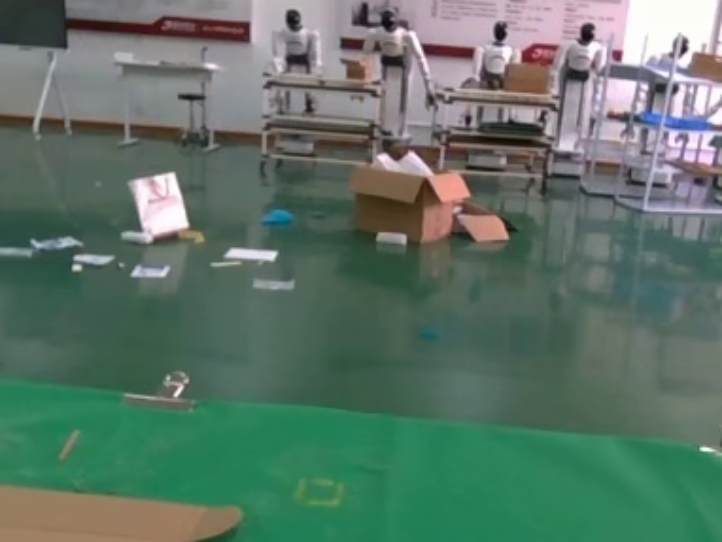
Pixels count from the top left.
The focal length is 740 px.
[request] Distance from camera to the point at (72, 337): does it exceed 1 meter?
[reply] yes
[request] Distance from camera to the point at (488, 278): does it exceed 8 meters?
[reply] no
[request] Distance from camera to the point at (206, 178): does it exceed 10 meters?
[reply] no
[request] Distance from camera to the point at (433, 389): does it exceed 4.6 meters?
[reply] no
[request] Distance from camera to the point at (588, 237): does it exceed 10 meters?
[reply] no
[request] Distance from camera to the point at (140, 65): does it exceed 5.8 meters?
[reply] yes
